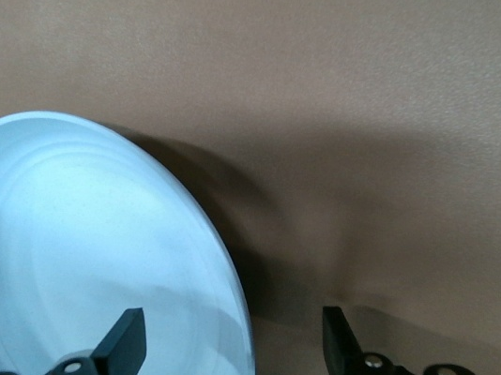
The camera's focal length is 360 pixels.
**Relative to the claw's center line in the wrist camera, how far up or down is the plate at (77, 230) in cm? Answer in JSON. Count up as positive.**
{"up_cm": 3.2}

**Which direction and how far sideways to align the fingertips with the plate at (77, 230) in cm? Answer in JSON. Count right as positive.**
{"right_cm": -8.7}

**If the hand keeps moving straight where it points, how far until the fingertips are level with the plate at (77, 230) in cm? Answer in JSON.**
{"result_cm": 3.8}

